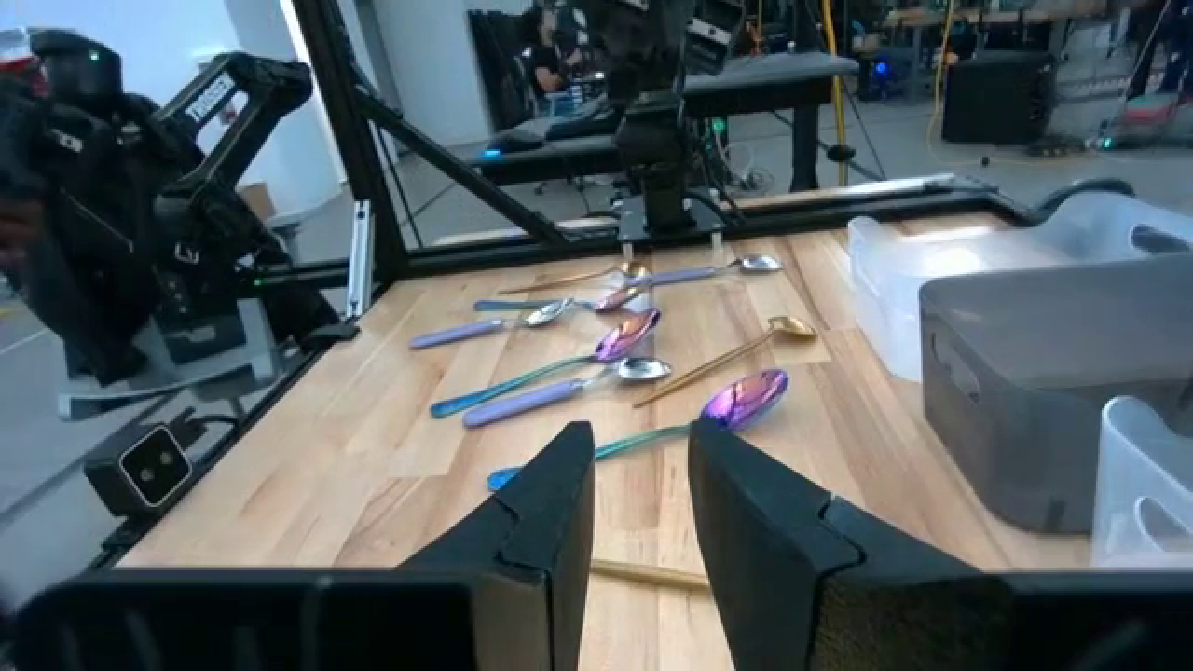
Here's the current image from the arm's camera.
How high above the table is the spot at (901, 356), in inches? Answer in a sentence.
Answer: It's 0.7 inches up.
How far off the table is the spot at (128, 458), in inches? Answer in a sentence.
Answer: It's 2.0 inches up.
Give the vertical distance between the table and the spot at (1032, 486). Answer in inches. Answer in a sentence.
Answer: It's 1.2 inches up.
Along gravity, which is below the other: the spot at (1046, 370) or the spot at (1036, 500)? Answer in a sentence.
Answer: It's the spot at (1036, 500).
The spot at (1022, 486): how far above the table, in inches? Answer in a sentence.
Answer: It's 1.1 inches up.
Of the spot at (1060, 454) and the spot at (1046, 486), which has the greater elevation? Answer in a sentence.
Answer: The spot at (1060, 454) is higher.
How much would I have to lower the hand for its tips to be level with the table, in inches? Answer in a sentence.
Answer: The tips are 7.1 inches up.
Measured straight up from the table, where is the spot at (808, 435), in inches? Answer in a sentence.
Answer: Its height is 0.0 inches.
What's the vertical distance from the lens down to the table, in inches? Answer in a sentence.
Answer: The camera is at 9.7 inches.
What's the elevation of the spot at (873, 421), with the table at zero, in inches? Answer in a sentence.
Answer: It's 0.0 inches up.
